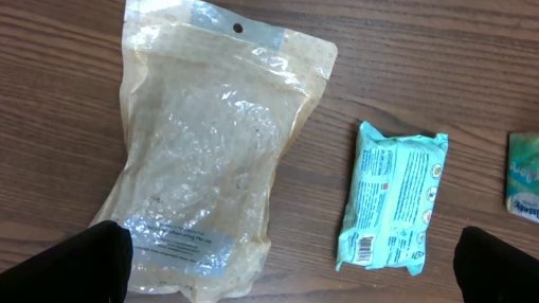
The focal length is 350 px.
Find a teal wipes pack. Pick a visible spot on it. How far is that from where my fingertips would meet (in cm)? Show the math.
Where the fingertips would meet: at (285, 242), depth ≈ 9.5 cm
Teal wipes pack: at (399, 161), depth ≈ 27.5 cm
Ahead = object depth - fingertip depth = 27.5 - 9.5 = 18.0 cm
Right of the fingertips ≈ 9.0 cm
Down from the fingertips ≈ -0.1 cm
Straight-line distance = √(ahead² + right² + down²) = √(18.0² + 9.0² + (-0.1)²) = 20.1 cm
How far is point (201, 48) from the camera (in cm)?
25.0
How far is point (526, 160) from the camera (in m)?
0.30
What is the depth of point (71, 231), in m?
0.27
